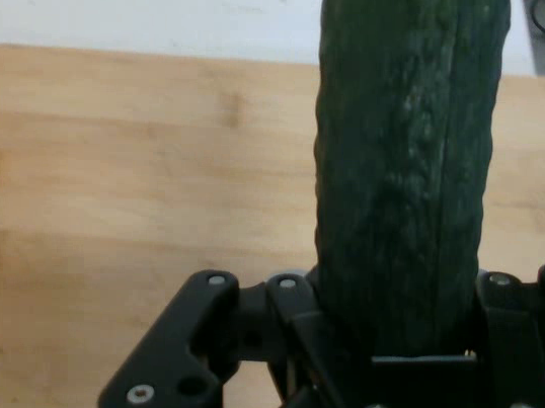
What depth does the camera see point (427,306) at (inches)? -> About 5 in.
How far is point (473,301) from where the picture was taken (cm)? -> About 14 cm.
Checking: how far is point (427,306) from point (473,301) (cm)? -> About 2 cm.
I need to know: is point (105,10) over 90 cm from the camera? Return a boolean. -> False
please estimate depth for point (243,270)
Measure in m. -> About 0.34 m.
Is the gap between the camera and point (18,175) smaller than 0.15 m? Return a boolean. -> False
